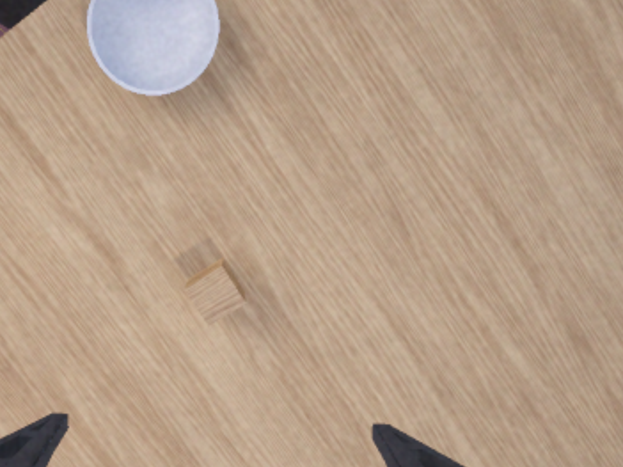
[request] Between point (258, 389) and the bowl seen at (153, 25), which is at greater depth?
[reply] Point (258, 389) is more distant.
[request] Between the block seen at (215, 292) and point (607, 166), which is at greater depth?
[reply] Point (607, 166) is more distant.
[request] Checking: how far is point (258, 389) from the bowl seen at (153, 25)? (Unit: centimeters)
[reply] Approximately 30.2 cm.
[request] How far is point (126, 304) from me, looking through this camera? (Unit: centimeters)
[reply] The depth is 38.7 cm.
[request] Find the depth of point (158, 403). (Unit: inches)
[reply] About 15.9 in.
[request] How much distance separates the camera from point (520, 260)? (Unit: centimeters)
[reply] Approximately 43.4 cm.
